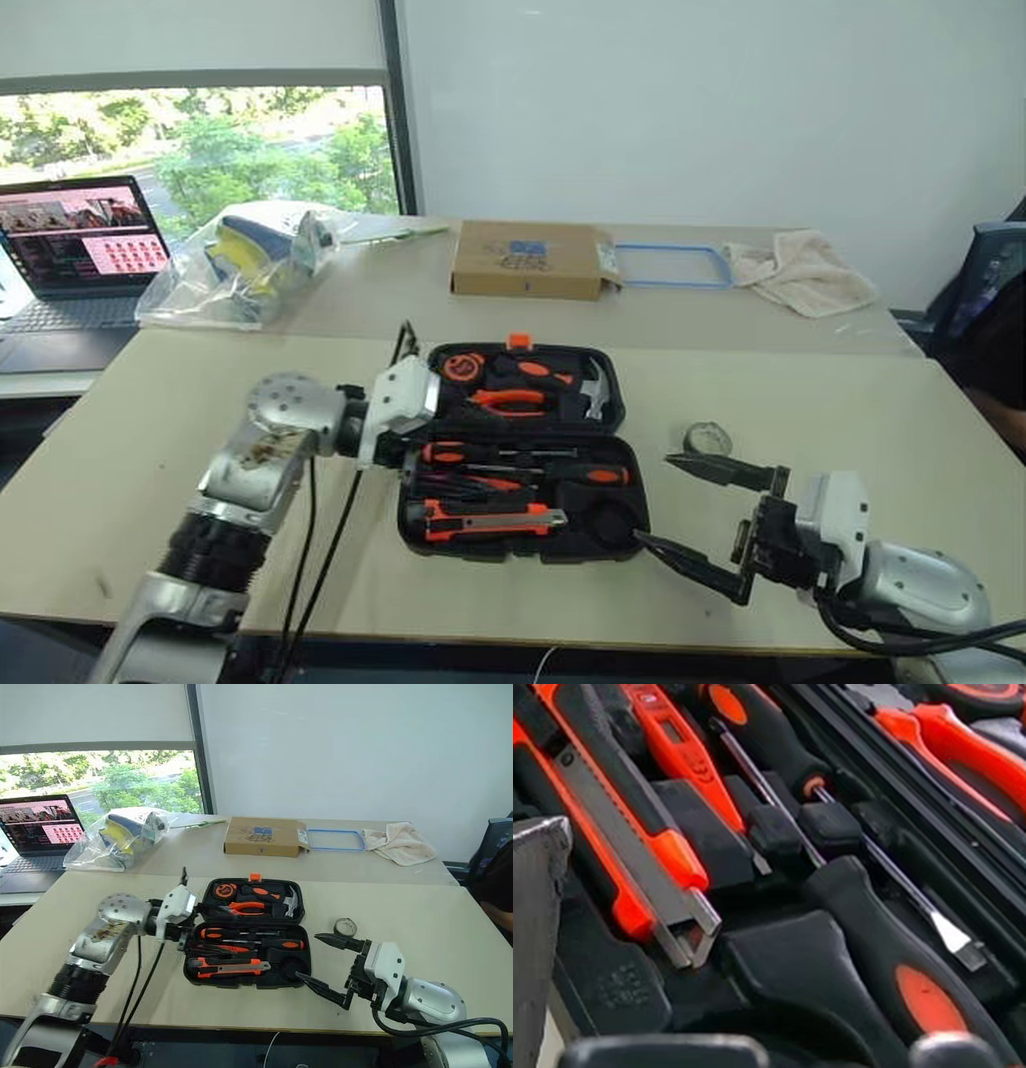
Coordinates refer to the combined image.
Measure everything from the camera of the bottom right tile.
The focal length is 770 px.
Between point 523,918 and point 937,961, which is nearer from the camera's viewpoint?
point 523,918

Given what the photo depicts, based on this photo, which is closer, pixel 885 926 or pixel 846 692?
pixel 885 926

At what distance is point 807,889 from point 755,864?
0.059ft

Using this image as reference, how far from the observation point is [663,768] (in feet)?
0.877

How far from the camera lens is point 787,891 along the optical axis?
23.8 centimetres

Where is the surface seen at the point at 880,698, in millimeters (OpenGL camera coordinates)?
(50, 81, -339)

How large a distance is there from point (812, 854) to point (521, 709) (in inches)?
4.33

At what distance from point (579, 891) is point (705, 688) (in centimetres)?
12.5

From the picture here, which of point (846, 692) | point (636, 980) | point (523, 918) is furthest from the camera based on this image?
point (846, 692)

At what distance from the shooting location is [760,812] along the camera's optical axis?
25.4cm

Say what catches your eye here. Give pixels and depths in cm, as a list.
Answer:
- slim orange tester screwdriver (665, 741): 26.5 cm

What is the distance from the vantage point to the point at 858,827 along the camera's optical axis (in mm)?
263

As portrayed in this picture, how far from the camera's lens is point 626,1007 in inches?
7.38

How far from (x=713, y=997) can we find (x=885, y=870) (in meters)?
0.082

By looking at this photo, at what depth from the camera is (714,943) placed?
0.690ft

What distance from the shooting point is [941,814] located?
275 mm

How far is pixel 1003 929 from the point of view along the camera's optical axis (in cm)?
23.6

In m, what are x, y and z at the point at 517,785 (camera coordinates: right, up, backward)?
(-0.082, 0.030, -0.244)
